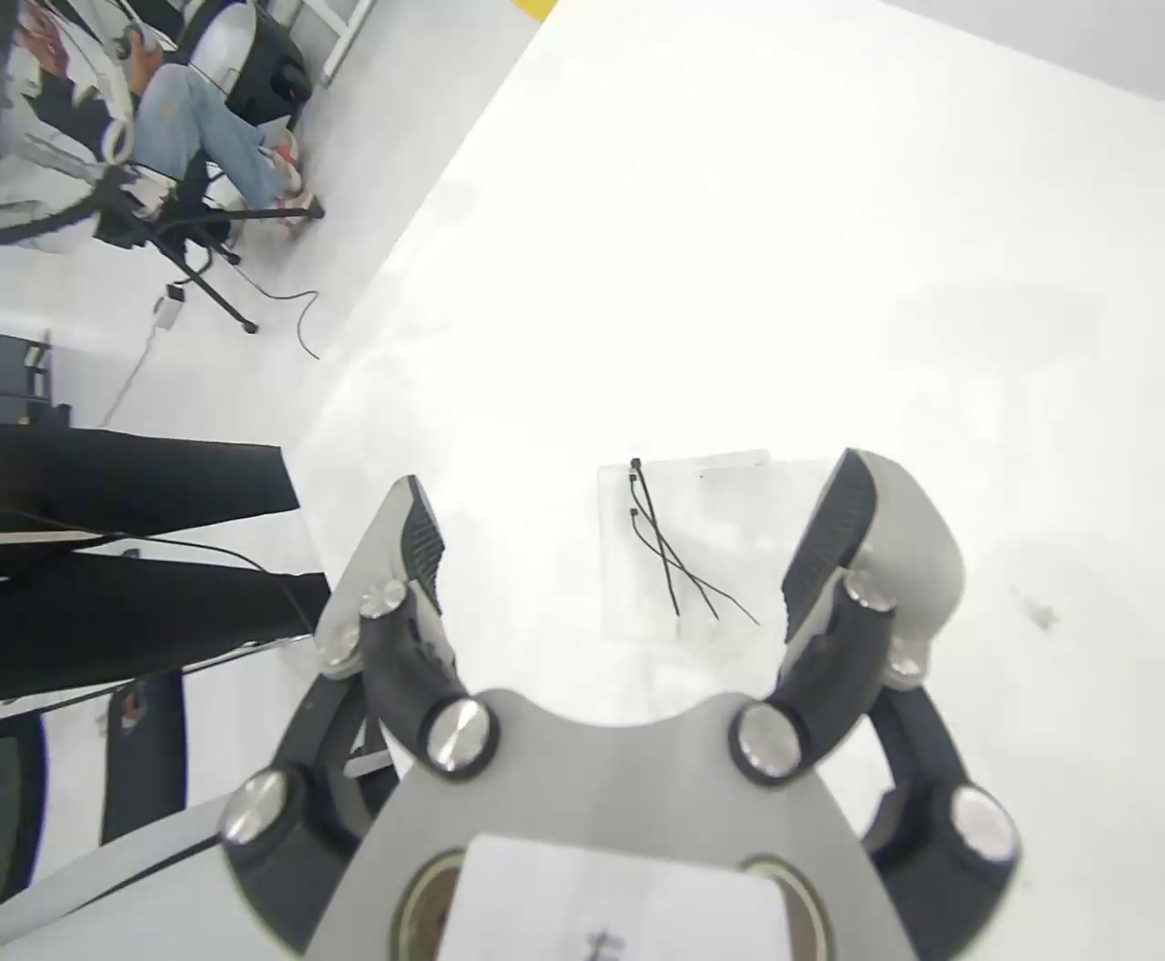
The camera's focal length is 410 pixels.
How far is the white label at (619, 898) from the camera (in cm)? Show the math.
Real span ≈ 3.6 cm
Endpoints: (454, 898), (782, 898)
Span in the image = 782 − 454 = 328 px
Distance = focal length × real span / span in the image = 410 × 3.6 / 328 = 4.5 cm
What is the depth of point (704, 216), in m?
0.257
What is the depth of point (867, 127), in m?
0.220
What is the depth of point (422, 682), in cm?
6.8
